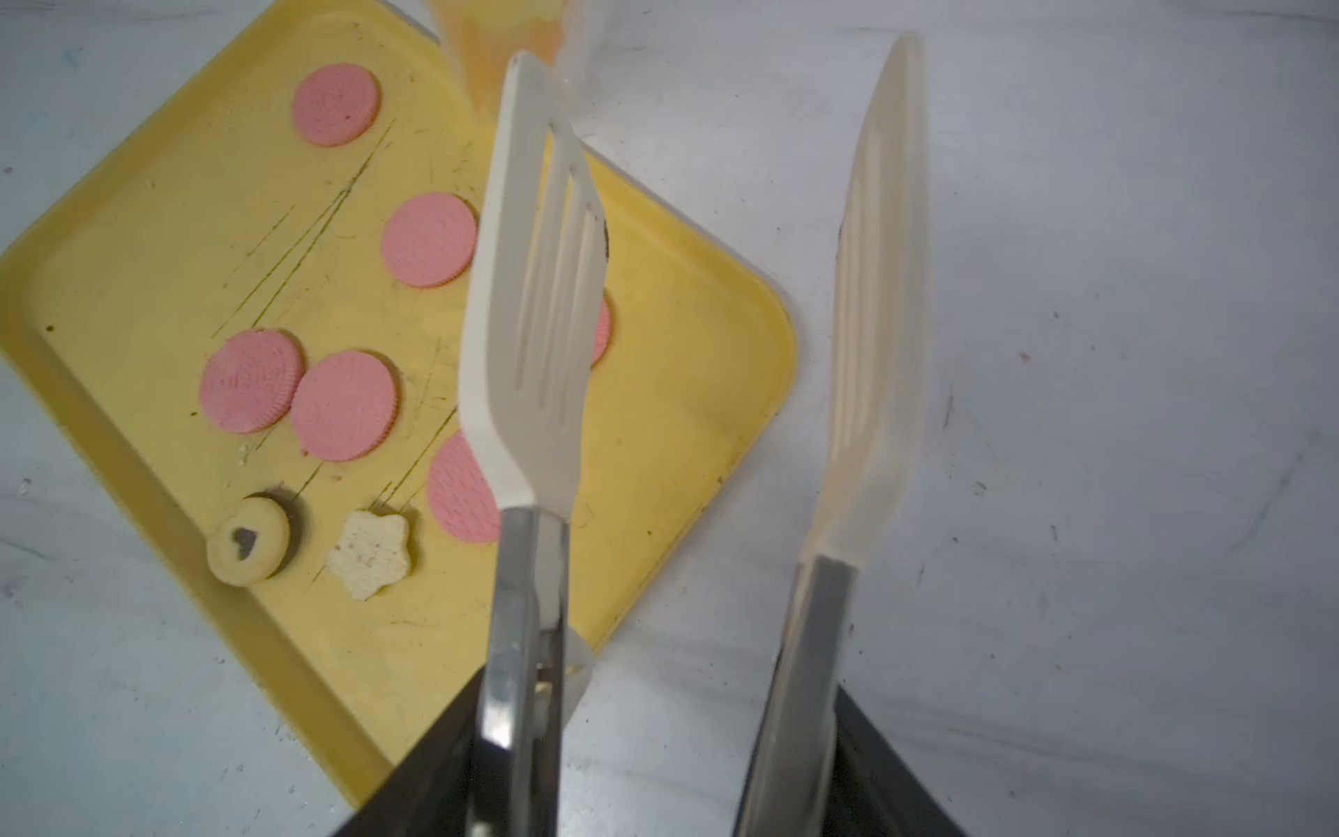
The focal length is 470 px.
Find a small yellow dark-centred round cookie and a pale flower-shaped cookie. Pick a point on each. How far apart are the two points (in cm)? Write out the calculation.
Small yellow dark-centred round cookie: pixel (248, 545), depth ≈ 17.5 cm
Pale flower-shaped cookie: pixel (369, 556), depth ≈ 17.3 cm
Offset across the image ≈ 4.7 cm
Depth offset = 17.5 - 17.3 = 0.2 cm
Distance = sqrt(offset across the image^2 + depth offset^2) = sqrt(4.7^2 + 0.2^2) = 4.7 cm
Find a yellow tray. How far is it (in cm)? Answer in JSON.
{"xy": [216, 234], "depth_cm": 21.7}
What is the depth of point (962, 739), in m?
0.155
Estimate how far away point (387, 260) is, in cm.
20.4
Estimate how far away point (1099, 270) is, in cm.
18.7
